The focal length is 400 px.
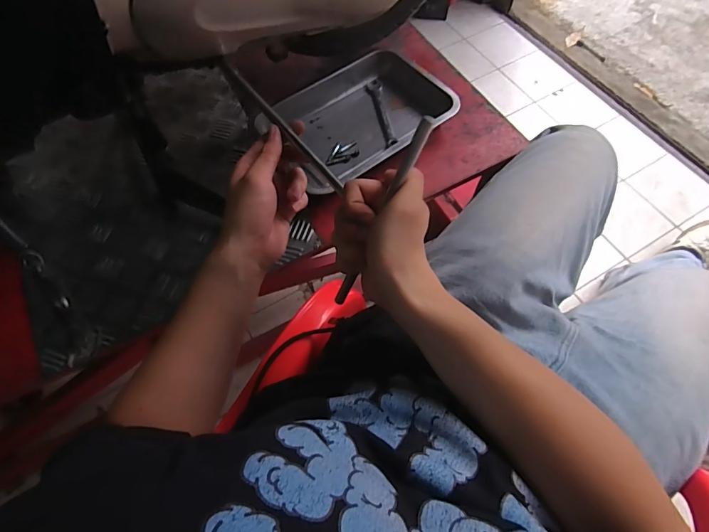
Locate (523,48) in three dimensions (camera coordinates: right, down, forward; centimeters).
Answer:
(66.0, -85.2, 157.9)

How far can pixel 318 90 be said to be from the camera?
746mm

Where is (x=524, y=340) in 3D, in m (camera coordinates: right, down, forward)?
(0.195, 0.086, 0.466)

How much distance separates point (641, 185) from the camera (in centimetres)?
126.6

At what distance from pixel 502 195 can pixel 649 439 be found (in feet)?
1.05

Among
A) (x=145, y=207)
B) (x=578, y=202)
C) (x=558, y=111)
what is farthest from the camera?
(x=558, y=111)

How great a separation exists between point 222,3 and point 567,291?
0.55m

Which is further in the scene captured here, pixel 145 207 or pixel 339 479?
pixel 145 207

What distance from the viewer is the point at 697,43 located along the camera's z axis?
1.69m

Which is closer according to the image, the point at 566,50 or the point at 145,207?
the point at 145,207

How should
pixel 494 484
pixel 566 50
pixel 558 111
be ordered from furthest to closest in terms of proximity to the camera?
pixel 566 50 → pixel 558 111 → pixel 494 484

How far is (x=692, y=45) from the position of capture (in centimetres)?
169.0

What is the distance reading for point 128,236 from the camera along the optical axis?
60.4cm

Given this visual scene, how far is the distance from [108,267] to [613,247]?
1264 millimetres

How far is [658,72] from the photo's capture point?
5.271 feet

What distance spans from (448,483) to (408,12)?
736 millimetres

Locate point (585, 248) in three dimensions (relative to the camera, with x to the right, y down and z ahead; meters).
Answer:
(0.319, -0.024, 0.558)

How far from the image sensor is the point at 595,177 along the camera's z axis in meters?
0.56

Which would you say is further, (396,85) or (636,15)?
(636,15)

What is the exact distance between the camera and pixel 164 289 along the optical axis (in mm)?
580

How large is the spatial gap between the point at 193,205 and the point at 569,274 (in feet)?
1.86

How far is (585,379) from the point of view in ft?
1.46

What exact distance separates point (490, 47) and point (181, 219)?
1.47 metres
